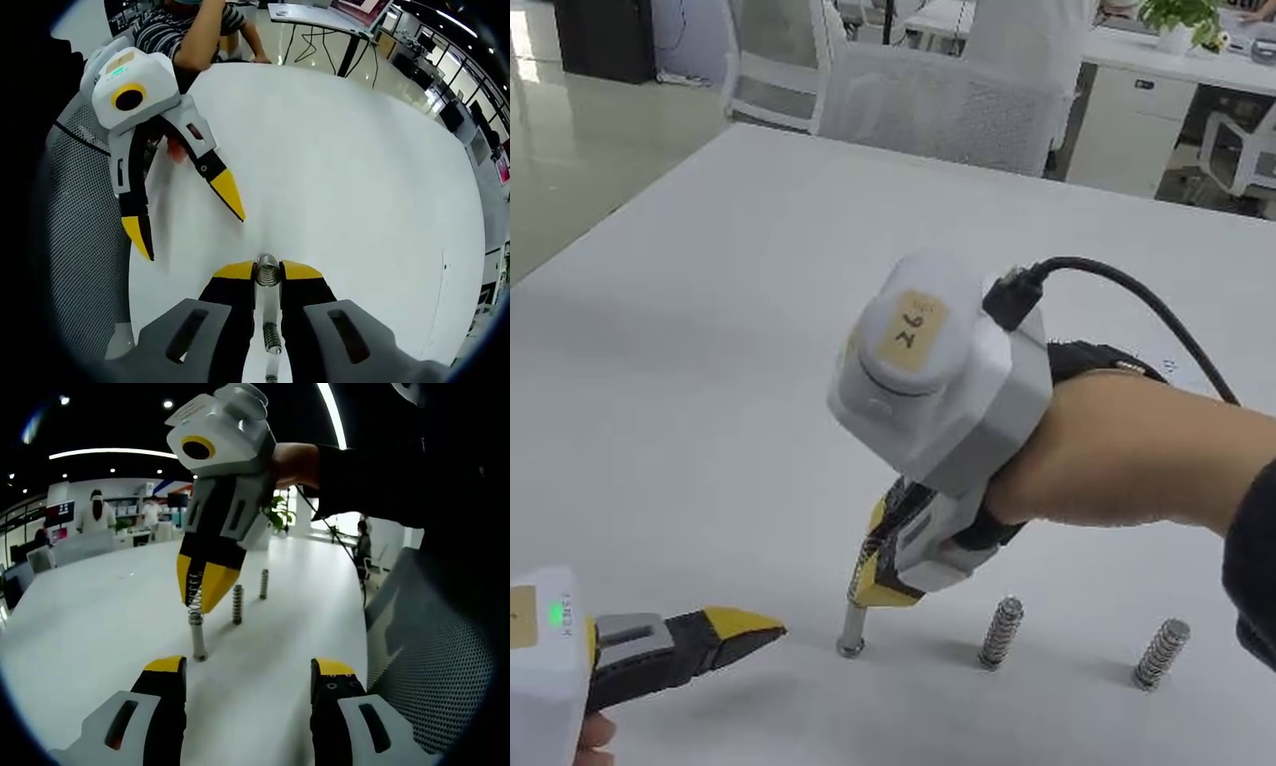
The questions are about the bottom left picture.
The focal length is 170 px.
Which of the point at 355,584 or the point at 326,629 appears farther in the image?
the point at 355,584

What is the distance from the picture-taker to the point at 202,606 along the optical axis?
0.142 metres

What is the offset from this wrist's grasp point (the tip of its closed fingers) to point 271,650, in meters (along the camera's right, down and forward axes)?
(0.020, 0.028, 0.082)

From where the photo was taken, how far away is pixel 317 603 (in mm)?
332

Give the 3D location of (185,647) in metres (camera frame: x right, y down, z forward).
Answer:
(-0.085, 0.082, 0.189)

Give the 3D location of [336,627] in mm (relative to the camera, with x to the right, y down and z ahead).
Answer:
(139, 77, 249)

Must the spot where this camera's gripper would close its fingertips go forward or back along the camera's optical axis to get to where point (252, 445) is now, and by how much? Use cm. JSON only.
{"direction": "back", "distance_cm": 2.2}

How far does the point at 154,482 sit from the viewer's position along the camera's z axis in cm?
365.8

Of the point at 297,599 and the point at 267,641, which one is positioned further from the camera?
the point at 297,599

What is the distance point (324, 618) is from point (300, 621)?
50 mm

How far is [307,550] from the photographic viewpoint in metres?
0.983

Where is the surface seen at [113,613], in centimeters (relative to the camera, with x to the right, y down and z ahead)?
(-25.3, 6.0, 22.3)

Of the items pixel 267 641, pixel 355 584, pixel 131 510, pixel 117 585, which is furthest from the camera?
pixel 131 510

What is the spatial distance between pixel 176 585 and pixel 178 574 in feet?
0.804

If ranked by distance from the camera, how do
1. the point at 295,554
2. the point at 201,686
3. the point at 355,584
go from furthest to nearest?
the point at 295,554, the point at 355,584, the point at 201,686

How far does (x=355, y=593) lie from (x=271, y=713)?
0.392 meters

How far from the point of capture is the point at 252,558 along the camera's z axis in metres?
0.698

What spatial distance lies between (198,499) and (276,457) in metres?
0.090

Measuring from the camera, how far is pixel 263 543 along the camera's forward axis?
34.96 inches

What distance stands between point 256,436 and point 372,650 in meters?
0.313

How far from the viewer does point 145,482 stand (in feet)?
11.344

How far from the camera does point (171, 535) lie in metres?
2.928

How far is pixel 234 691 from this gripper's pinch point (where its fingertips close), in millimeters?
56

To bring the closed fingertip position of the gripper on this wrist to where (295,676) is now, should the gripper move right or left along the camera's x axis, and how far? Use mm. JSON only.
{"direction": "right", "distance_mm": 43}

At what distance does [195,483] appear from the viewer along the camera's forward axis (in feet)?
0.494

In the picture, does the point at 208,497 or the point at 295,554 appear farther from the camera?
the point at 295,554

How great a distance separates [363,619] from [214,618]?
275mm
